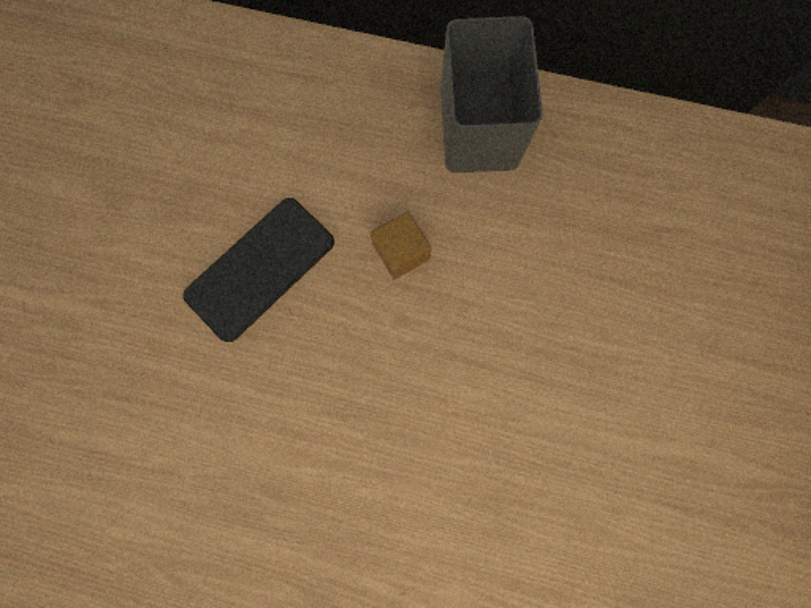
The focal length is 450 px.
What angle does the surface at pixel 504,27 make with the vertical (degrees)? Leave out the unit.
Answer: 1
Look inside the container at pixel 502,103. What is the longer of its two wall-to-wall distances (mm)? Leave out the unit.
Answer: 107
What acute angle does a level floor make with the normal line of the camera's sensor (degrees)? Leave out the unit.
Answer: 79
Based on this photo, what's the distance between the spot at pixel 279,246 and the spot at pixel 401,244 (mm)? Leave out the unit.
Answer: 130
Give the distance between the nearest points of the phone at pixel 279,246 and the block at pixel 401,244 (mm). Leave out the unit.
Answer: 40
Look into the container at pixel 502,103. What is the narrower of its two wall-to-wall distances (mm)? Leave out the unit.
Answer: 75
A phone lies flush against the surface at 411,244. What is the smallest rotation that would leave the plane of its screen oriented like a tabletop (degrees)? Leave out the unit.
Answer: 0
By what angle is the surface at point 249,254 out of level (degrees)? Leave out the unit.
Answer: 0
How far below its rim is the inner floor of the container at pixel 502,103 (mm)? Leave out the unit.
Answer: 82
